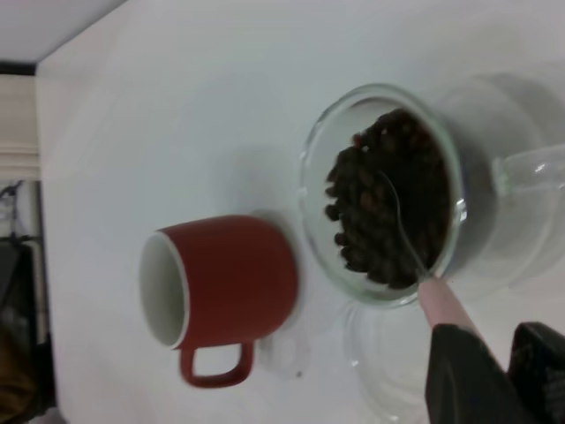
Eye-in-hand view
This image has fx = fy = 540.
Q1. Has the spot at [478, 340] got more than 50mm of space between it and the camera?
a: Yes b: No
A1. a

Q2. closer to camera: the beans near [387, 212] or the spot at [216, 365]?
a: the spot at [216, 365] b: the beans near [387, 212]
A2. b

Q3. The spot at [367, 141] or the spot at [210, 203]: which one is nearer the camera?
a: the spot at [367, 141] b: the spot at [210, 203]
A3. a

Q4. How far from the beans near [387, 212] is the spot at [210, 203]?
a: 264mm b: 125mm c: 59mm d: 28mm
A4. a

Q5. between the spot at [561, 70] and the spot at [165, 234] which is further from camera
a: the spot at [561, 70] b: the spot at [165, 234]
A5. b

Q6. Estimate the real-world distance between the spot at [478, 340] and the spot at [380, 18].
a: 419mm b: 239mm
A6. b

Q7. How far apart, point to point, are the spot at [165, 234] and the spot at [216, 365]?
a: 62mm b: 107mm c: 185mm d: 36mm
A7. c

